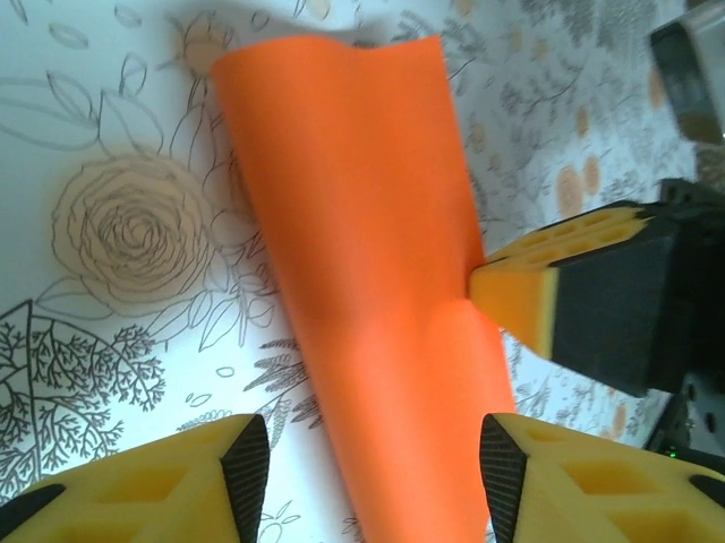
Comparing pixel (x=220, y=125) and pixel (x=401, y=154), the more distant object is pixel (x=401, y=154).
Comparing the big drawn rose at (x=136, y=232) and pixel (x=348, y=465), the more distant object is pixel (x=348, y=465).
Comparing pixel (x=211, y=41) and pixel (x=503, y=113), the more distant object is pixel (x=503, y=113).
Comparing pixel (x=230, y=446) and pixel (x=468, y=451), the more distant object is pixel (x=468, y=451).
